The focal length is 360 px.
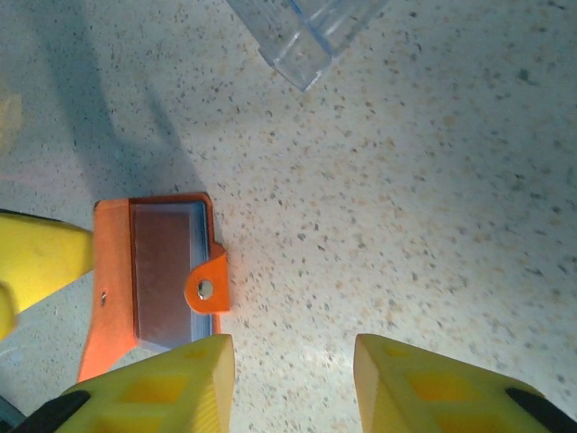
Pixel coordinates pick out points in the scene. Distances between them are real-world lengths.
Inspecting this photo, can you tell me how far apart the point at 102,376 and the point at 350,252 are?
11.8 cm

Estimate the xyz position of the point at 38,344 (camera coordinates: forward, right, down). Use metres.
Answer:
(0.381, -0.266, 0.137)

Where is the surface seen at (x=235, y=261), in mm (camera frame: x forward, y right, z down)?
(208, -30, 26)

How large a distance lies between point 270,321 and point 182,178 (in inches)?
4.11

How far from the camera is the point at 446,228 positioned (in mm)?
142

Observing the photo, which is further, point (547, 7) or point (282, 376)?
point (282, 376)

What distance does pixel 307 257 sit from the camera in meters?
0.180

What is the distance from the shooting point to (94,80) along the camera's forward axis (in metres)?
0.280

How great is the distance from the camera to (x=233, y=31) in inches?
7.74

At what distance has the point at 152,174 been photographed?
0.247 metres

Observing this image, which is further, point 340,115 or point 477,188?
point 340,115

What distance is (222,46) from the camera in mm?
202

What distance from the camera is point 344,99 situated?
0.163 meters

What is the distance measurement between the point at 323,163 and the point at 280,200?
0.031 meters

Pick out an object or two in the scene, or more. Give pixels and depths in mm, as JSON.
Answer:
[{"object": "holder", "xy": [163, 270], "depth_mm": 227}]

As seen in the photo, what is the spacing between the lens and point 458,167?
0.138m

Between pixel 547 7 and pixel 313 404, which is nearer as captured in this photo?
pixel 547 7

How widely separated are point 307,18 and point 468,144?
9.4 centimetres
